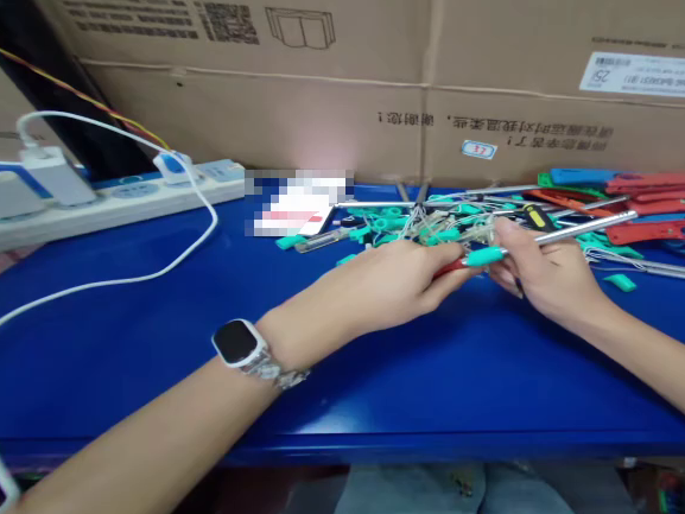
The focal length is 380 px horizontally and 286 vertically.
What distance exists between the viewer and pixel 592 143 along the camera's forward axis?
1.309ft

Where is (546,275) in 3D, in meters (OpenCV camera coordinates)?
(0.140, 0.019, 0.240)

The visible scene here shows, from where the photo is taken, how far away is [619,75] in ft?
1.045

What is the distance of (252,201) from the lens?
54.1 cm

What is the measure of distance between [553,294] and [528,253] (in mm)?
43

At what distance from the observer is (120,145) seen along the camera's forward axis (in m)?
0.586

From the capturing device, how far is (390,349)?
0.312 meters

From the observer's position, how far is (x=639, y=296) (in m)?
0.319

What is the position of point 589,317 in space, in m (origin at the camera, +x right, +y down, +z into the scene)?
(0.168, 0.058, 0.232)

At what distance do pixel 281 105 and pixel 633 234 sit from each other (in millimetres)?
448

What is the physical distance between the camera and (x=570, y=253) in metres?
0.244

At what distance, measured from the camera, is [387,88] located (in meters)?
0.410

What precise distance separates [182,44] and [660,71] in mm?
489

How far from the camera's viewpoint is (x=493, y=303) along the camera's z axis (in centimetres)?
30.2

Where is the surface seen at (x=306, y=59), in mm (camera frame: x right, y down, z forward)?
(-35, -267, 402)
